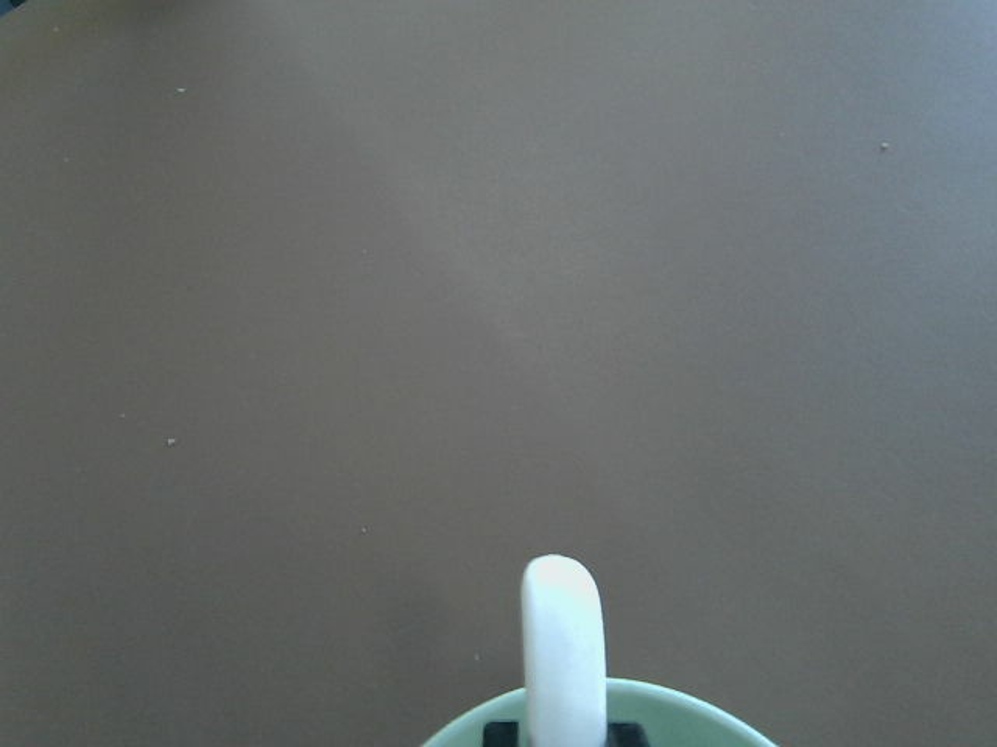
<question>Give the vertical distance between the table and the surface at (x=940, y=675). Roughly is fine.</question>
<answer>About 0cm</answer>
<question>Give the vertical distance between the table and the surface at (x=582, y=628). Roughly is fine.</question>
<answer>About 11cm</answer>
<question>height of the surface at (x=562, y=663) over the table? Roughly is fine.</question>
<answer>About 11cm</answer>
